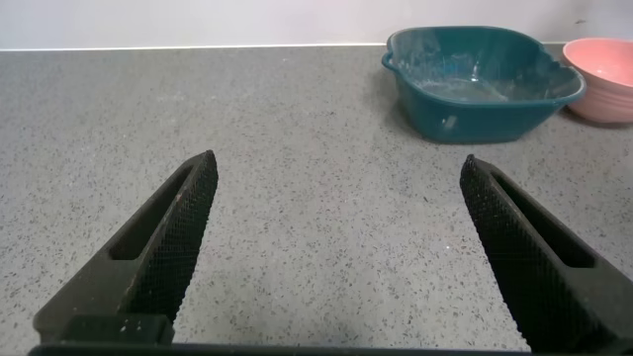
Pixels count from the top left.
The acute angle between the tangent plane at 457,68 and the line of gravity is 23 degrees.
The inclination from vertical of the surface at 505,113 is 15 degrees.
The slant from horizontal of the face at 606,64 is 60 degrees.
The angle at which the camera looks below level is 46 degrees.
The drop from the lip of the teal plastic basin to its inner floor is 3 inches.
